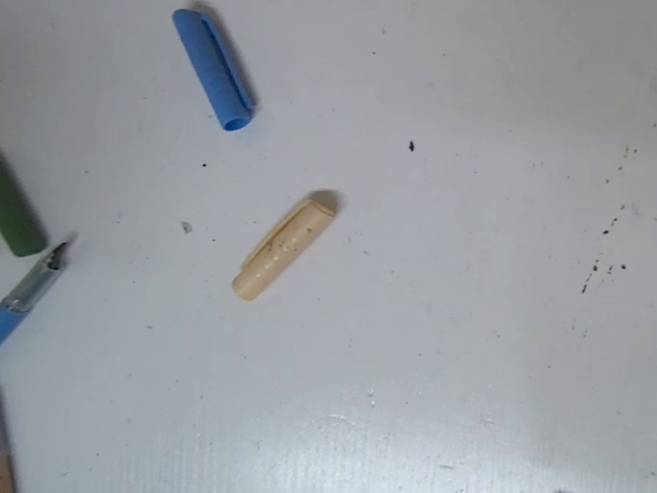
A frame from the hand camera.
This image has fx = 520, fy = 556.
Query: Find the distance between the short dark green cap at column 2, row 202 and the camera. Give it in cm.
Result: 33.6
Query: What's the distance from my viewpoint to the short tan cap at column 284, row 249? Give it in cm.
Result: 26.5
Query: How far is the short blue cap at column 215, row 67 from me, looking through this camera? Give it in cm.
Result: 27.7
Query: Distance of the short dark green cap at column 2, row 202 relative to the short blue cap at column 215, row 67? Give it in cm.
Result: 13.4
Query: Say the depth of the point at column 225, row 391. Give it in cm.
Result: 29.5
